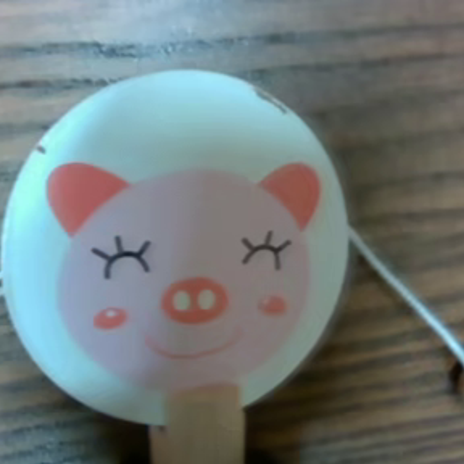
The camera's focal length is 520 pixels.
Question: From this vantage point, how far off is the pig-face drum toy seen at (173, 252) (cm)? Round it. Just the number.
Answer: 7

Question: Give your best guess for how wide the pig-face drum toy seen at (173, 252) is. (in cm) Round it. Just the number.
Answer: 5

